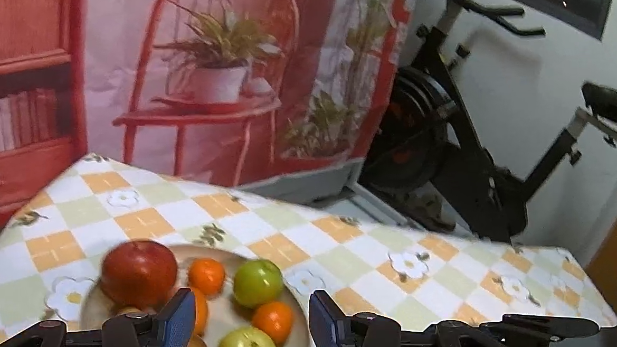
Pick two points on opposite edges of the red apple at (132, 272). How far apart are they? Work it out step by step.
True size ≈ 6.4 cm
Opposite edges: (101, 268), (176, 279)
Apparent size = √((176 − 101)² + (279 − 268)²) = 76 px
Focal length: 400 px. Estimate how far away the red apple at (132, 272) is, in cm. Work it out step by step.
Distance from the camera = focal length × true size / apparent size = 400 × 6.4 / 76 = 33.7 cm
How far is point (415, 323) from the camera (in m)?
0.389
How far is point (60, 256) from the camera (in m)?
0.377
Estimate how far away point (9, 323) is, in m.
0.294
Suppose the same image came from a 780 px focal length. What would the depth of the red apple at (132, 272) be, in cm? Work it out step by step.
Distance from the camera = focal length × true size / apparent size = 780 × 6.4 / 76 = 65.7 cm
